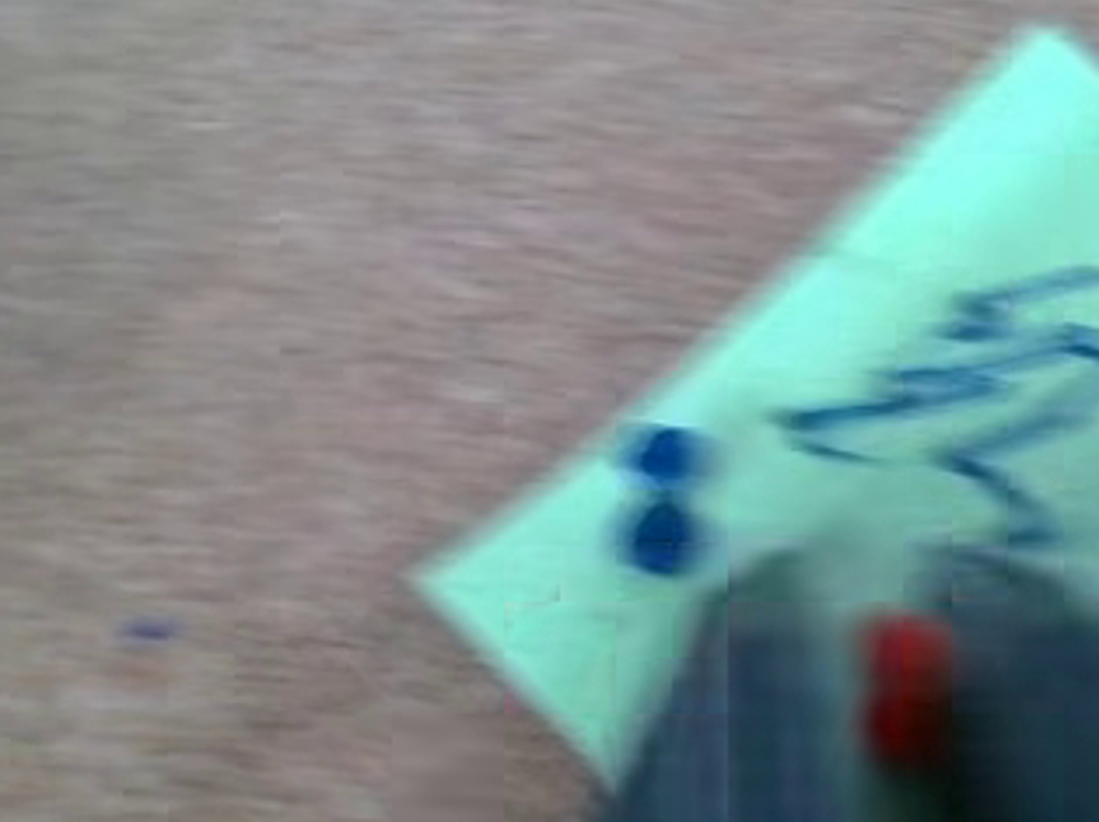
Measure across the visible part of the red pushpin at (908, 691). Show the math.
Physical size ≈ 1.0 cm
Opposite edges: (908, 617), (908, 771)
Size in pixels = 771 - 617 = 154 px
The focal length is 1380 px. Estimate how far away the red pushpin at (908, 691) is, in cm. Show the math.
Distance from the camera = focal length × physical size / size in pixels = 1380 × 1.0 / 154 = 9.0 cm
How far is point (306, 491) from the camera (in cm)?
12.7
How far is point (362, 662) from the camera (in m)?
0.12
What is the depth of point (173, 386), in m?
0.14
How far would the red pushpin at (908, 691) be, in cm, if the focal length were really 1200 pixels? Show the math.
Distance from the camera = focal length × physical size / size in pixels = 1200 × 1.0 / 154 = 7.8 cm
